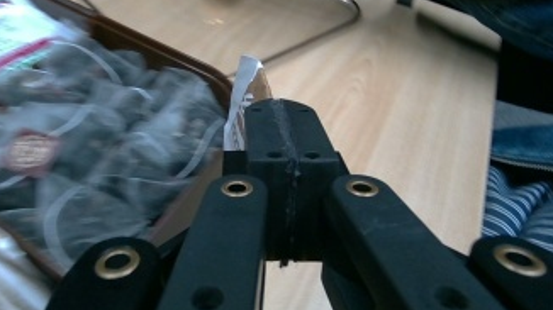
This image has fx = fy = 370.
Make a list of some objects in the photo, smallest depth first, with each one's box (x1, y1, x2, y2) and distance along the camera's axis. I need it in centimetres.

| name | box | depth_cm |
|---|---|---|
| clear plastic bag | [37, 174, 148, 269] | 14.9 |
| clear plastic bag | [87, 81, 224, 222] | 17.9 |
| clear plastic bag | [87, 80, 153, 129] | 20.2 |
| clear plastic bag | [148, 68, 205, 112] | 20.7 |
| clear plastic bag | [36, 37, 151, 86] | 21.6 |

